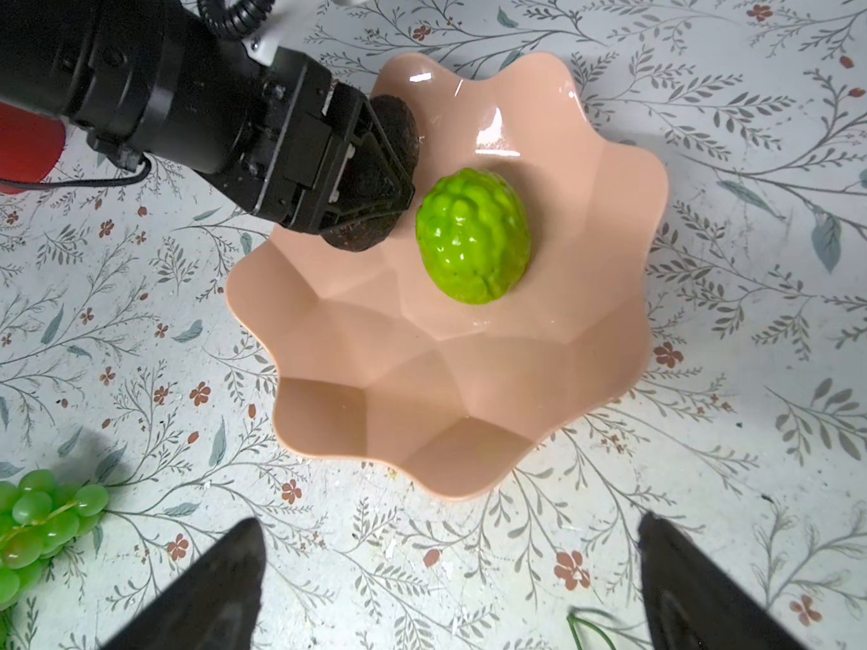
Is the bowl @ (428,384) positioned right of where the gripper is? No
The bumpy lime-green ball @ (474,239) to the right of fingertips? Yes
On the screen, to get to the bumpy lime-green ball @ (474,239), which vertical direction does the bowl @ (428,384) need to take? up
